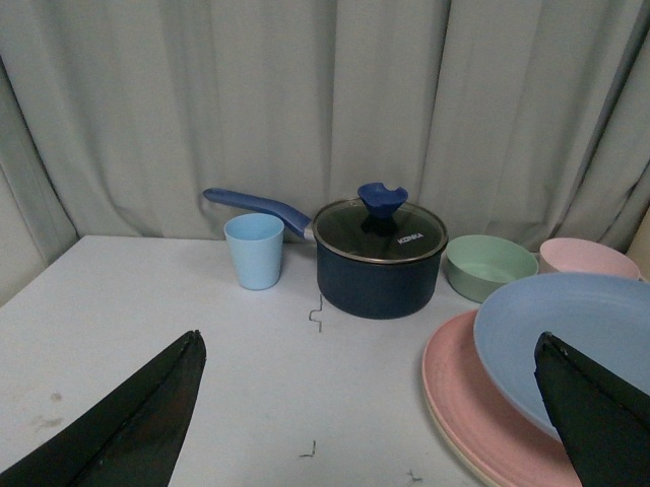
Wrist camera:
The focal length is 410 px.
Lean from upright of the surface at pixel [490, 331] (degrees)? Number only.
45

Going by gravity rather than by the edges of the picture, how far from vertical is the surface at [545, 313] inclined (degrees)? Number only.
60

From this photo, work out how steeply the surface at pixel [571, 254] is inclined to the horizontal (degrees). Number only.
62

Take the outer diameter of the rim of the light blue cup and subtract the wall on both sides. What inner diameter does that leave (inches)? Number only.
2.7

